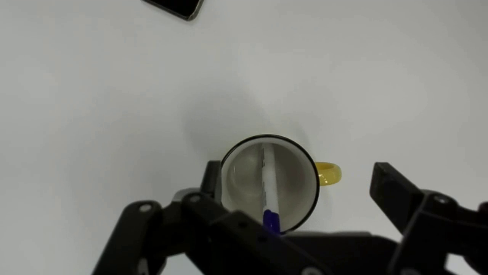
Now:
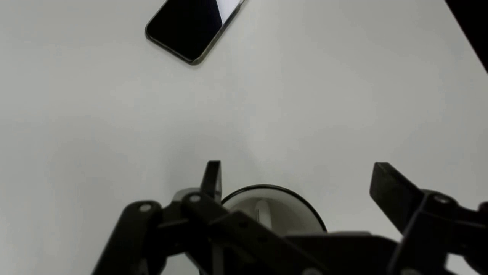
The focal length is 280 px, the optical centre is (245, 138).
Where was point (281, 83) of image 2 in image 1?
[277, 26]
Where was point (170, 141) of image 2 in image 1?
[181, 98]
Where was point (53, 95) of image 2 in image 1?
[72, 70]
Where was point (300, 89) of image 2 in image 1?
[296, 30]
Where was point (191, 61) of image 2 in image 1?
[187, 17]
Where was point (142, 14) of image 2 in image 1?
out of view
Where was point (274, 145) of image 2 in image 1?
[274, 90]
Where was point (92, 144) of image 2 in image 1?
[116, 109]
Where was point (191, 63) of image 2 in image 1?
[187, 19]
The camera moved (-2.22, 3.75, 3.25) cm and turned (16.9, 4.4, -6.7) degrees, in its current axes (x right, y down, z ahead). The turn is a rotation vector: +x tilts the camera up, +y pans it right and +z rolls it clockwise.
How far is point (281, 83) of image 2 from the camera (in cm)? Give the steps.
Match in image 1: (277, 26)
Lens distortion: small
With the camera's turn undone = (277, 26) rotated by (-16.9, -4.4, 6.7) degrees = (261, 117)
Shift in y = 117 - 83 = 34 px
Pixels from centre = 117 - 138 = -21 px
Depth = (focal length * move down - pixels from centre * move ahead) / shift = (280 * 3.75 - (-21) * 3.25) / 34 = (1050 - (-68.25)) / 34 = 1118.25 / 34 = 32.9 cm
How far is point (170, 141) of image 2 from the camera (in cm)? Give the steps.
Match in image 1: (181, 98)
Lens distortion: small
With the camera's turn undone = (181, 98) rotated by (-16.9, -4.4, 6.7) degrees = (158, 172)
Shift in y = 172 - 141 = 31 px
Pixels from centre = 172 - 138 = 34 px
Depth = (focal length * move down - pixels from centre * move ahead) / shift = (280 * 3.75 - 34 * 3.25) / 31 = (1050 - 110.5) / 31 = 939.5 / 31 = 30.3 cm
